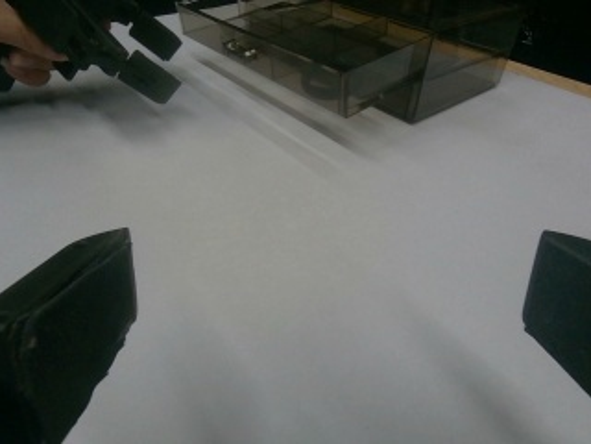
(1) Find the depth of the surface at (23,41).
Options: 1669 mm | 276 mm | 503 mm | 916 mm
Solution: 276 mm
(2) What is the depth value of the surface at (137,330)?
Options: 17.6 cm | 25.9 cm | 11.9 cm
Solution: 17.6 cm
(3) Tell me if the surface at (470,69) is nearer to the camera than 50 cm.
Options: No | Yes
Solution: Yes
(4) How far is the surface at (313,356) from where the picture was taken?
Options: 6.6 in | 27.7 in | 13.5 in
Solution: 6.6 in
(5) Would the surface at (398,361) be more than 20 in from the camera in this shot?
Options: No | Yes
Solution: No
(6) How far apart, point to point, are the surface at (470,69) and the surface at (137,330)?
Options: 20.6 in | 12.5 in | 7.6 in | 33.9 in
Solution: 12.5 in
